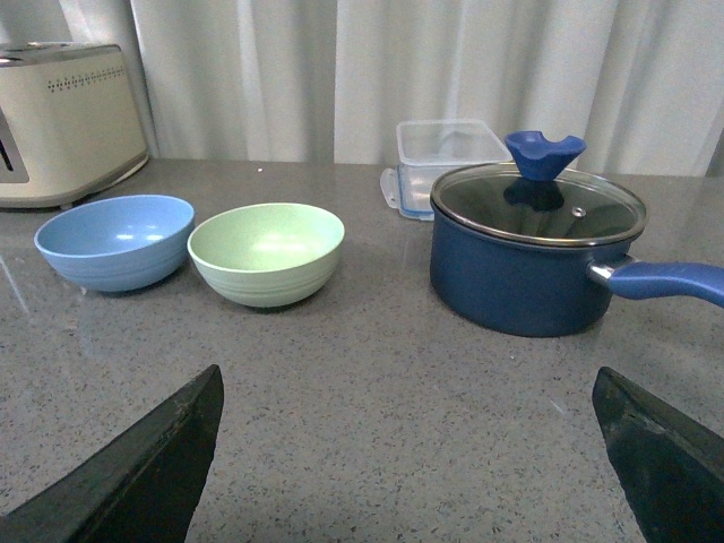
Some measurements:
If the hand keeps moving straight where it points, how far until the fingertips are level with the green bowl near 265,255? 0.313 m
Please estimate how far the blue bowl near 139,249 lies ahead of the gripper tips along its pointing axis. 0.251 m
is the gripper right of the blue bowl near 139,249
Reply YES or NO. YES
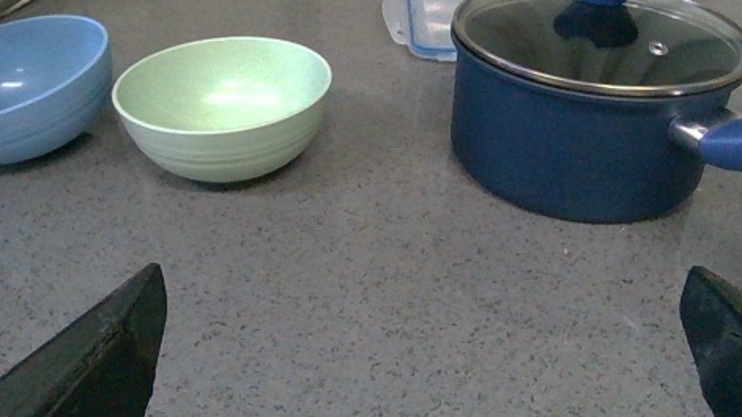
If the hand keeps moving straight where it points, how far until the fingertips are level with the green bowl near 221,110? 0.313 m
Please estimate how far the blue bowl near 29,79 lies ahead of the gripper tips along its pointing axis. 0.345 m
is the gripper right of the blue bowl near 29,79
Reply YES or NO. YES
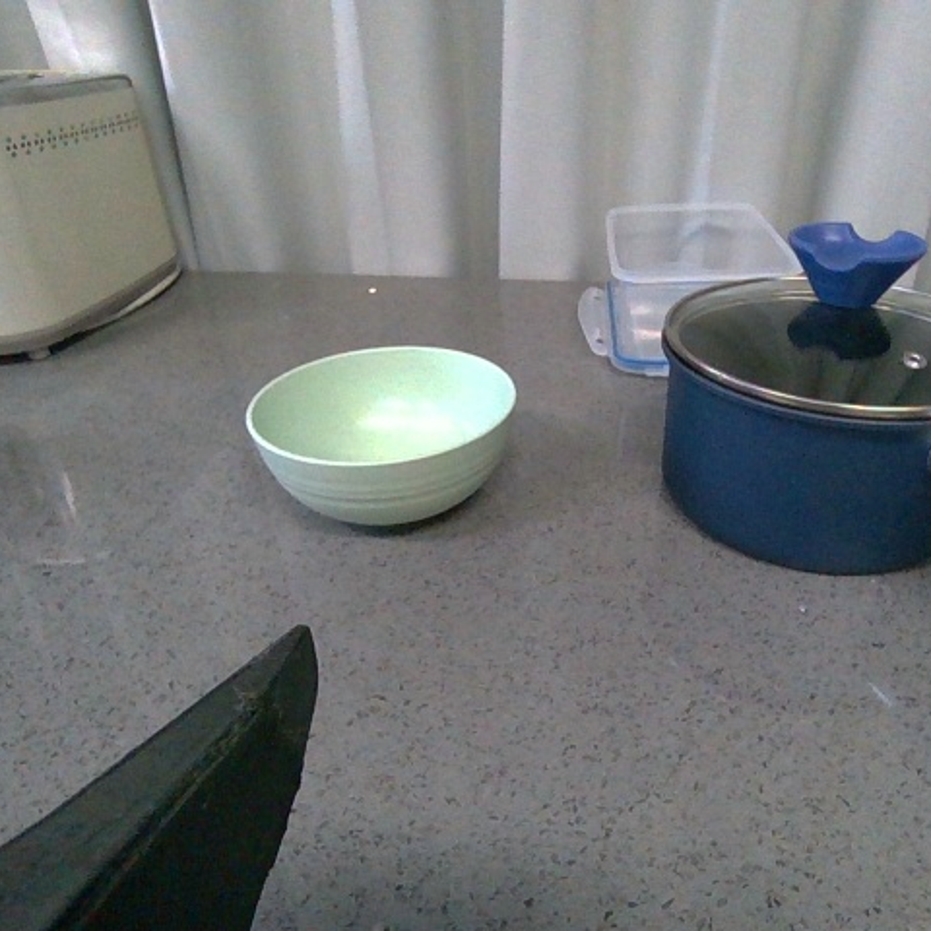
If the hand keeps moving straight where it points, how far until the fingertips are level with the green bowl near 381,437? 0.315 m
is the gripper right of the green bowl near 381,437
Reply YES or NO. YES
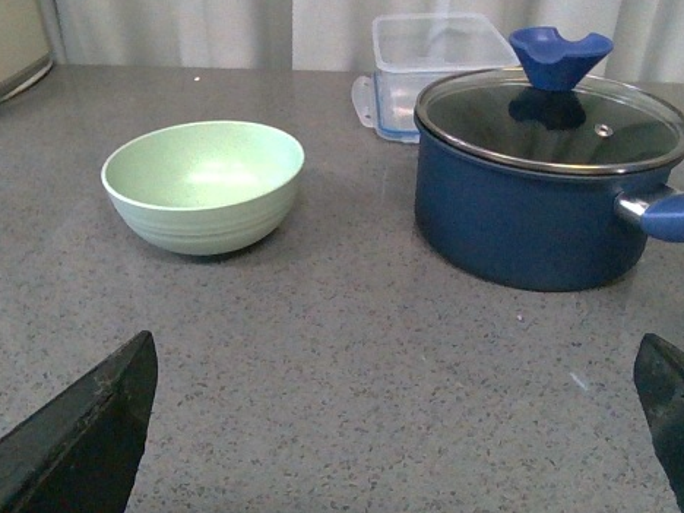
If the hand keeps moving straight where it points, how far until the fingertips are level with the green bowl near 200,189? 0.315 m
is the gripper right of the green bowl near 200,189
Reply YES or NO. YES
